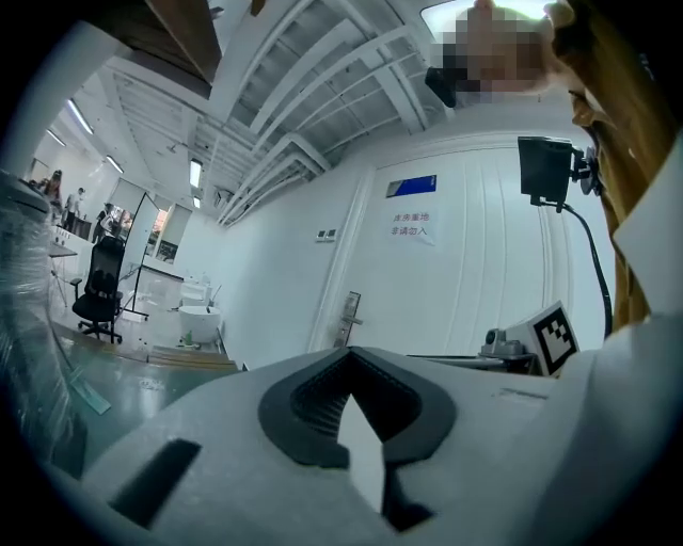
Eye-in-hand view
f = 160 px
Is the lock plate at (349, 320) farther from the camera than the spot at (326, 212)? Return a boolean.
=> false
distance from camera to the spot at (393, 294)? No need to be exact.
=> 71 centimetres
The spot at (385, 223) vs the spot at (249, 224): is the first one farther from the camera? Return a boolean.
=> false
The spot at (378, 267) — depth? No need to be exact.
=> 80 centimetres
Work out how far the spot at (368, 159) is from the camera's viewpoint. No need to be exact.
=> 110 centimetres
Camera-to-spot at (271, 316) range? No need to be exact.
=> 127 centimetres
